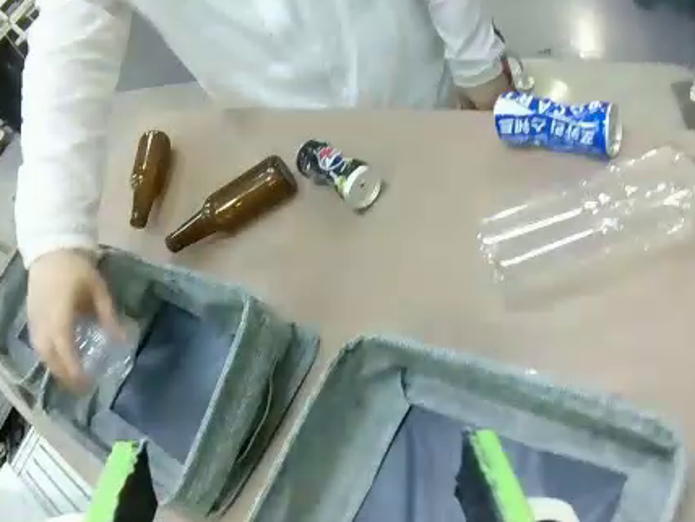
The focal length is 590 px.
Question: The blue-and-white can at (x=530, y=119) is how far from the brown bottle at (x=267, y=184)? A rough figure will do.
Answer: 0.33 m

Question: Need depth of the brown bottle at (x=267, y=184) from the camera. A rough figure will do.
Answer: 0.72 m

Question: how wide is the brown bottle at (x=267, y=184), more than 0.026 m? Write 1 for yes and 0 for no.
Answer: 1

